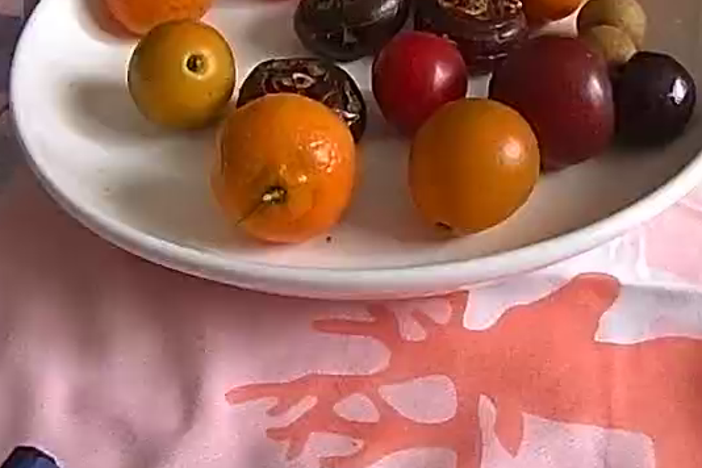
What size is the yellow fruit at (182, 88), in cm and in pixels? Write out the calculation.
Actual size ~ 3.5 cm
Opposite edges: (182, 20), (182, 129)
Size in the image = 129 - 20 = 109 px
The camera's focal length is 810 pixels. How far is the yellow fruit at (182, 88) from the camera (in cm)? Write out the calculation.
Depth = focal length * actual size / size in the image = 810 * 3.5 / 109 = 26.0 cm
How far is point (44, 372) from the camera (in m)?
0.212
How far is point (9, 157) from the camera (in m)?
0.272
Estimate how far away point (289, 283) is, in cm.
18.8
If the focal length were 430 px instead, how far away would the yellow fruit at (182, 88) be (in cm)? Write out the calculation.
Depth = focal length * actual size / size in the image = 430 * 3.5 / 109 = 13.8 cm
